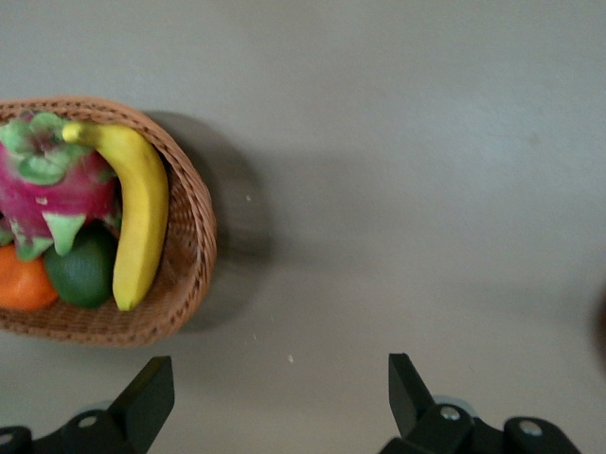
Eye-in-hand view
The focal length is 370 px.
Compute the depth of the spot at (x=422, y=288) in camera coordinates.

14.4 inches

Is the spot at (x=452, y=131) at a shallower depth than the spot at (x=373, y=324)? Return a boolean.

true

Distance from camera to the spot at (x=19, y=408): does it exceed 40 inches? Return a boolean.

false

What is the depth value of the spot at (x=316, y=127)?

13.9 inches

Could you tell me how far apart the spot at (x=422, y=288) and the spot at (x=316, y=127) really are?

7.5 inches

Quick one: depth of the spot at (x=500, y=346)?

14.3 inches

Say how far the spot at (x=452, y=131) is from the spot at (x=373, y=324).

8.1 inches

